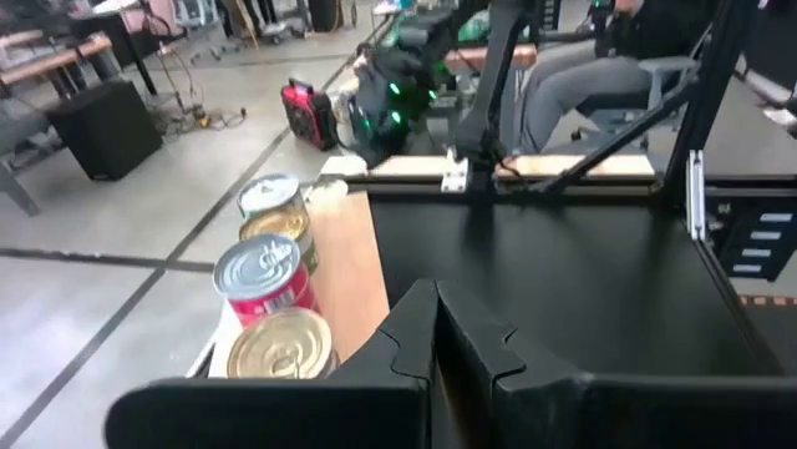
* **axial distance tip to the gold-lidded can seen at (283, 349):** 6.8in.
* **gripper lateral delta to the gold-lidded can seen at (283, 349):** 4.1in left.
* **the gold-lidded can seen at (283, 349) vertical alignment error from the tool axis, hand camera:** 5.8in down.
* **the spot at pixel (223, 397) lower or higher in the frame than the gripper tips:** Lower.
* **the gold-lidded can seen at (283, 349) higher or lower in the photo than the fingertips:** Lower.
